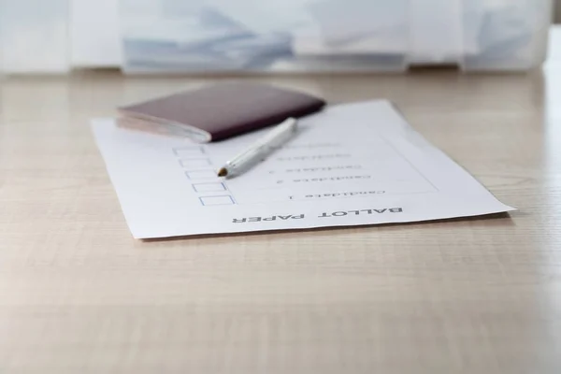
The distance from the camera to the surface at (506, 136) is 886 mm.
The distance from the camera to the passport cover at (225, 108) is 904 mm.
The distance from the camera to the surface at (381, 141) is 864 mm.
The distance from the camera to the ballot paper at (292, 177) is 795 mm.
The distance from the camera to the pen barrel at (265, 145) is 836 mm.
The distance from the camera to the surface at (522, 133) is 895 mm.
